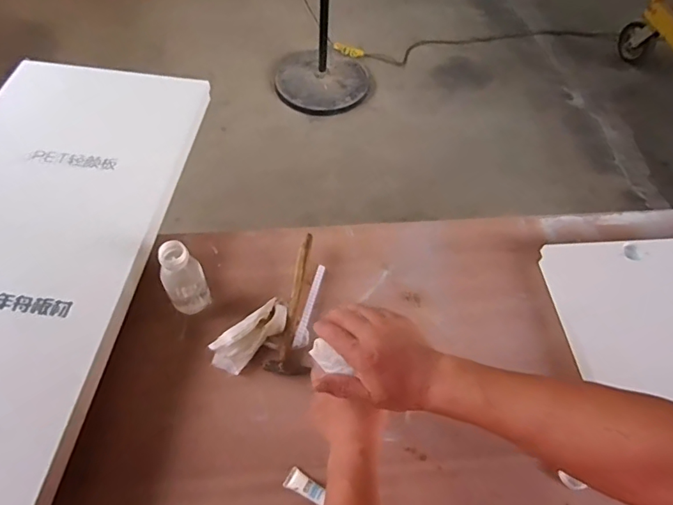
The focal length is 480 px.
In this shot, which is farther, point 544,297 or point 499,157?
point 499,157

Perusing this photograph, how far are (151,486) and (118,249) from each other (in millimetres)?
344

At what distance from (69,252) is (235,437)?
377 mm

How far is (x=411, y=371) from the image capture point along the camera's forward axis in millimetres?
505

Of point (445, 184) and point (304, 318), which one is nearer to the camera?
point (304, 318)

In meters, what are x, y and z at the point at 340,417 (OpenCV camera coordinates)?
(0.004, 0.194, 0.567)

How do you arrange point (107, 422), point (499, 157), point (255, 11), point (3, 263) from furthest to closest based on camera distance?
point (255, 11) > point (499, 157) > point (3, 263) > point (107, 422)

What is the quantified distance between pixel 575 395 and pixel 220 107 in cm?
192.3

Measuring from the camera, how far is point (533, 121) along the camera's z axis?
215.4cm

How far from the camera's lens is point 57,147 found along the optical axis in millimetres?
842

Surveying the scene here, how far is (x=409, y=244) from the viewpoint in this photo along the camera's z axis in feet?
2.864

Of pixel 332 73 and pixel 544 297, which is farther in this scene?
pixel 332 73

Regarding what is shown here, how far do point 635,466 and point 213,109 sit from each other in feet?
6.479

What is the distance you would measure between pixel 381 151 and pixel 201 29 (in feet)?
3.085

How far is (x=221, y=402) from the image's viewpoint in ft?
2.349

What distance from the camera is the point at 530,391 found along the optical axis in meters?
0.460

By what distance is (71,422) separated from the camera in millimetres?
628

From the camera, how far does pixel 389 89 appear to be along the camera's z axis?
2283mm

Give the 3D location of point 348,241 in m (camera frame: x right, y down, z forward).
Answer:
(0.021, -0.021, 0.881)

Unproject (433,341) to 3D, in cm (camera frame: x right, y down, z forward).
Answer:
(15.5, 14.2, 78.0)

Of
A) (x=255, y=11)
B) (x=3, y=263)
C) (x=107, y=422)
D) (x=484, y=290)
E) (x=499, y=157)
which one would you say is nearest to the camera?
(x=107, y=422)

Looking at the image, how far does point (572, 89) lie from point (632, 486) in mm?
2341

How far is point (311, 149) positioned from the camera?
2.142m
